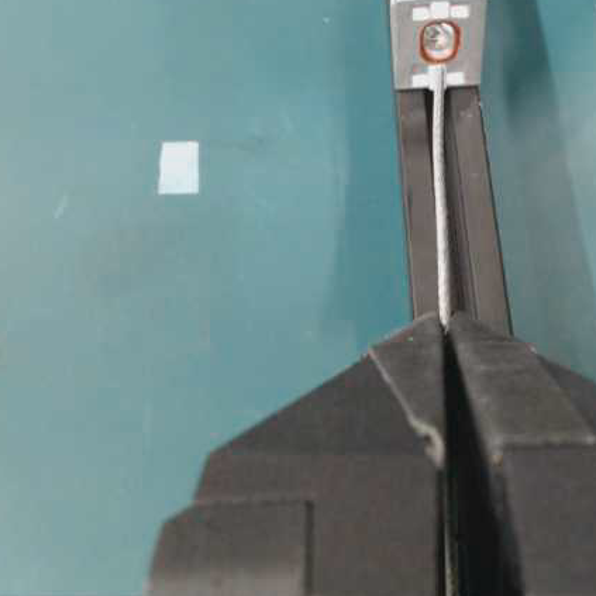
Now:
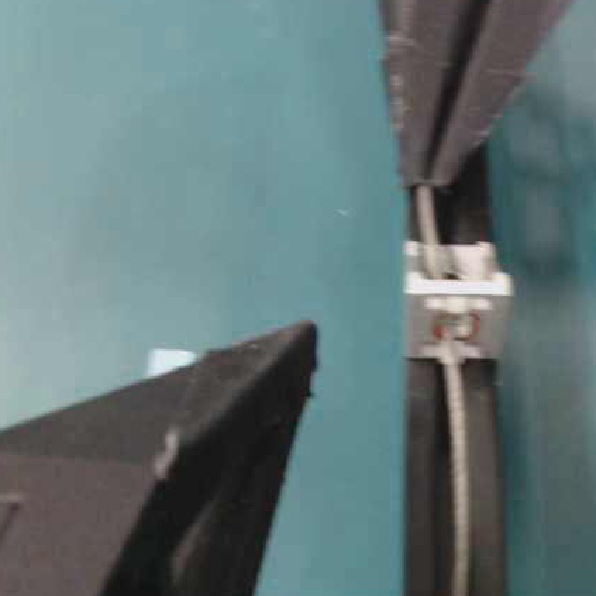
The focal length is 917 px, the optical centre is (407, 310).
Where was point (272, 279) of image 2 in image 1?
[266, 77]
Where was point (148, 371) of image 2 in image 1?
[159, 158]
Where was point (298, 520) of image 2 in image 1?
[309, 267]
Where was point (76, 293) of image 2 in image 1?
[86, 101]
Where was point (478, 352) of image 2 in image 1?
[461, 78]
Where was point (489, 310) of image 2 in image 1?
[468, 18]
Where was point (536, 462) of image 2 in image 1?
[521, 208]
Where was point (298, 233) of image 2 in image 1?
[286, 38]
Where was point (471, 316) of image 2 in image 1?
[452, 26]
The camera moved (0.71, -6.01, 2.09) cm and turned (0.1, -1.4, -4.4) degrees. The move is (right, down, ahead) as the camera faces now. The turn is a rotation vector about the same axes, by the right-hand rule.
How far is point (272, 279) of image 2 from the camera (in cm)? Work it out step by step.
In image 1: (266, 77)
Lens distortion: small
Without the rotation = (266, 77) rotated by (-0.1, 1.4, 4.4) degrees = (307, 70)
Parallax in y = 70 - 279 = -209 px
Pixels from centre = 70 - 310 = -240 px
Depth = (focal length × move down - pixels from centre × move ahead) / parallax = (917 × (-6.01) - (-240) × 2.09) / (-209) = (-5511.17 - (-501.6)) / (-209) = -5009.57 / (-209) = 24.0 cm
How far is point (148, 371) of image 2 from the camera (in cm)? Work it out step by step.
In image 1: (159, 158)
Lens distortion: small
Without the rotation = (159, 158) rotated by (-0.1, 1.4, 4.4) degrees = (195, 143)
Parallax in y = 143 - 371 = -228 px
Pixels from centre = 143 - 310 = -167 px
Depth = (focal length × move down - pixels from centre × move ahead) / parallax = (917 × (-6.01) - (-167) × 2.09) / (-228) = (-5511.17 - (-349.03)) / (-228) = -5162.14 / (-228) = 22.6 cm
